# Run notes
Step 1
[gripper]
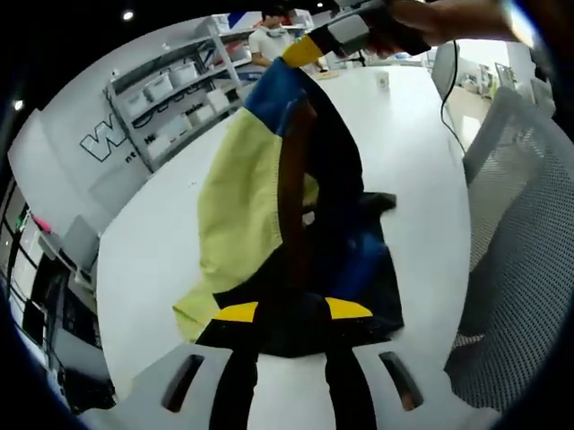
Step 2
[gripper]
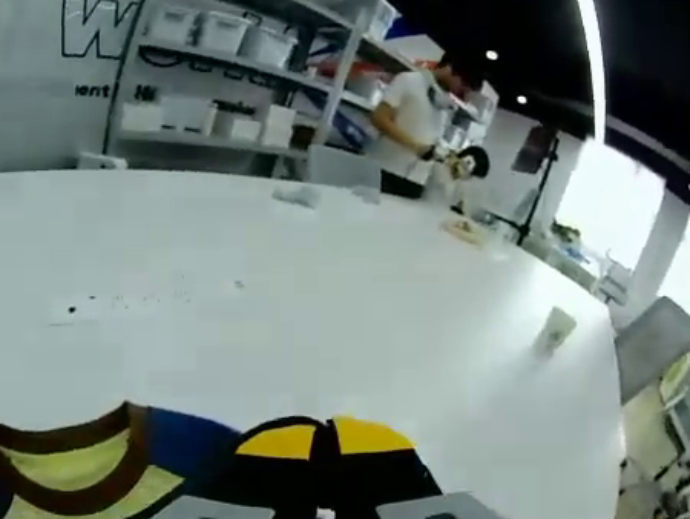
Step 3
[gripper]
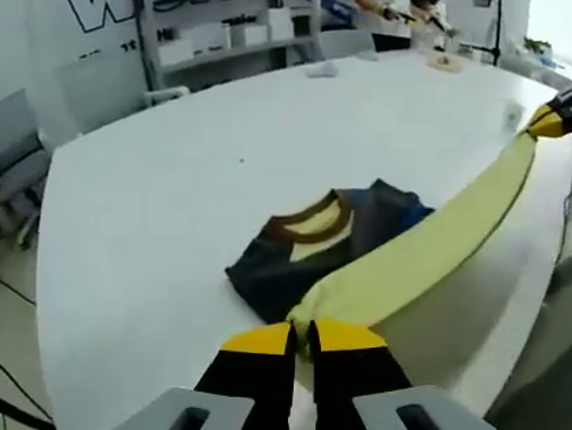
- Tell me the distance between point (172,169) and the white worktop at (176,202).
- Roughly 123 mm.
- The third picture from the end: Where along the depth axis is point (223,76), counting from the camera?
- Roughly 2383 mm.
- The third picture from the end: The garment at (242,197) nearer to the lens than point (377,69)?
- Yes.
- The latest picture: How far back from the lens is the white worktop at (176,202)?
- Roughly 509 mm.
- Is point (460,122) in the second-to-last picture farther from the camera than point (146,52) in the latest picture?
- Yes.
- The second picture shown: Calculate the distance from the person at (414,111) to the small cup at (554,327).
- Roughly 1282 mm.
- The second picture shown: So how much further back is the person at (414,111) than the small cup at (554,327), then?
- Roughly 935 mm.
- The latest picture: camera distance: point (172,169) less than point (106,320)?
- No.
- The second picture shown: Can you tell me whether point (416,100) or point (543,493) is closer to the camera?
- Point (543,493).
